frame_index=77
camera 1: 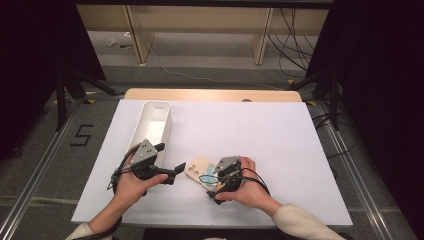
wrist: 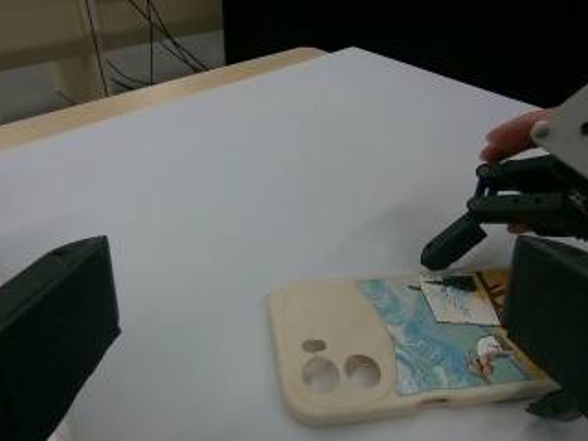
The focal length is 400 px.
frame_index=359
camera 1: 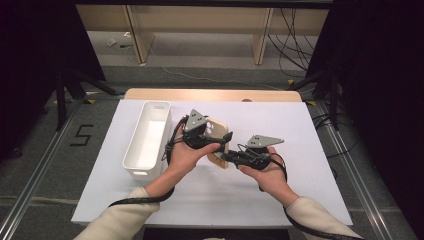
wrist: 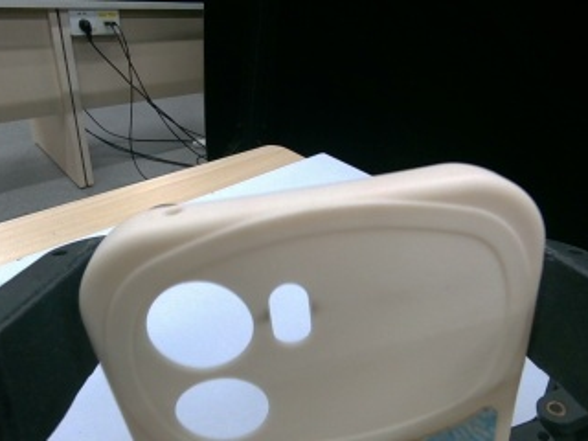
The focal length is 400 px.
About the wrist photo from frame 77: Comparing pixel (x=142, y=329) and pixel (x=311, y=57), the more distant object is pixel (x=311, y=57).
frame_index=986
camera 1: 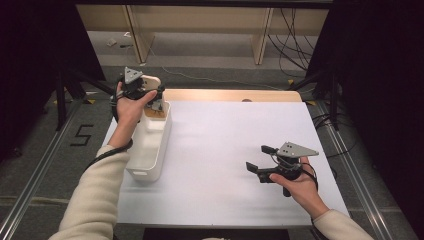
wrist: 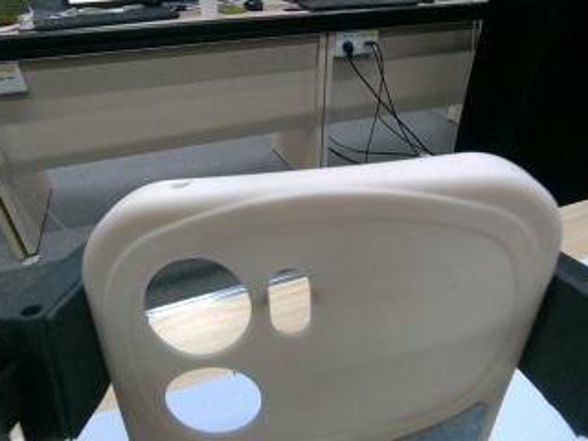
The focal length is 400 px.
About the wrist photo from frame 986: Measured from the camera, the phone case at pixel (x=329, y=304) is 7 cm away.
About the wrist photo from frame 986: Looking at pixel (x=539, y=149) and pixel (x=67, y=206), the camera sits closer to pixel (x=539, y=149).
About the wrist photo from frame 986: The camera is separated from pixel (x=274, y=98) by 153 cm.
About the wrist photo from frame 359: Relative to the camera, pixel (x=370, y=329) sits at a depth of 8 cm.
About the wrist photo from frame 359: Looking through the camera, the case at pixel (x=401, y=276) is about 8 cm away.
